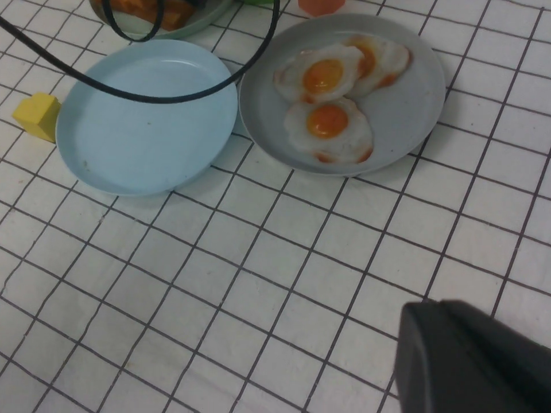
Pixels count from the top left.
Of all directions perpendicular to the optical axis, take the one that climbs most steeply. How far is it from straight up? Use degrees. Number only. 63
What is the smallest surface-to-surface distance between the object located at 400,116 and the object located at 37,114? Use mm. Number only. 188
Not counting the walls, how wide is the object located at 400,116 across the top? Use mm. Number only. 168
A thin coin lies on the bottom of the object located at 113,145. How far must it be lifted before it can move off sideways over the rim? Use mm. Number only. 16
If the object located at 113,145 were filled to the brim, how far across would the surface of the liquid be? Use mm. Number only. 171
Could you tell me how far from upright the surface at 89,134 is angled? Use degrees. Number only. 86
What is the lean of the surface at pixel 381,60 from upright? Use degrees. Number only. 85
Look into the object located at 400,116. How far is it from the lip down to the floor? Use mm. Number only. 15
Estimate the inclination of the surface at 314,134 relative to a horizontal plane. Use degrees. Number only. 10
